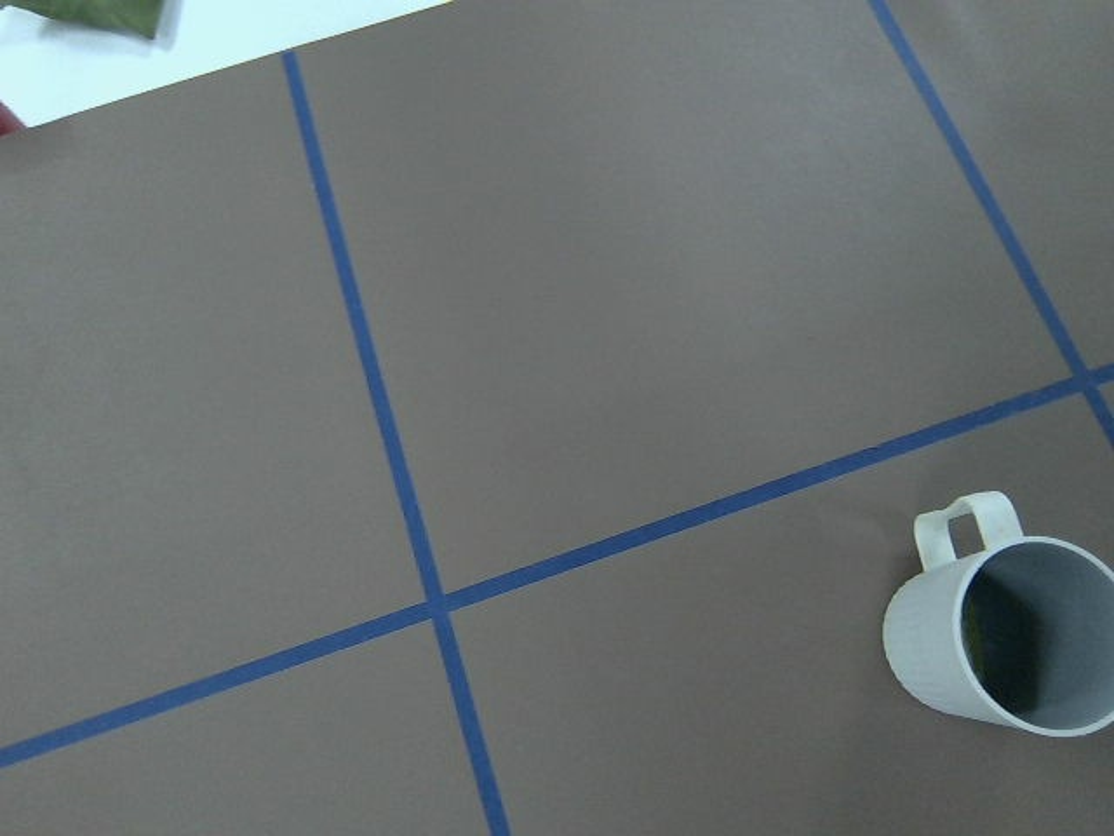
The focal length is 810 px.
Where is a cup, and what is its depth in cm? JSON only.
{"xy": [999, 634], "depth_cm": 43.9}
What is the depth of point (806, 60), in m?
0.545
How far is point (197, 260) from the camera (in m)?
0.519
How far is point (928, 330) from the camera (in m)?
0.490
